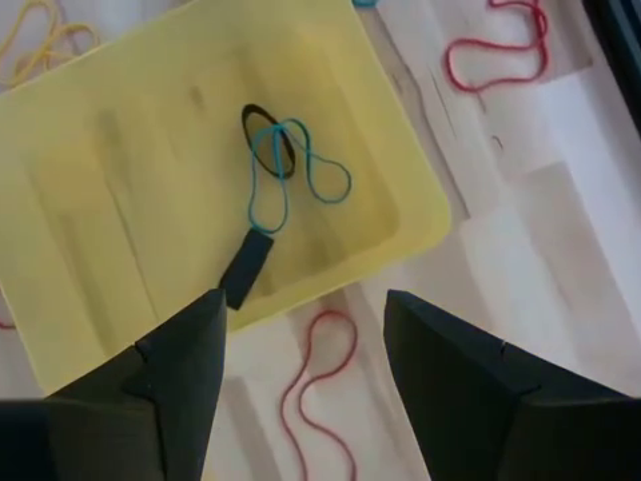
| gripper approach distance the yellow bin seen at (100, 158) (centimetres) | 22.1 |
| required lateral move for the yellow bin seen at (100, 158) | left |
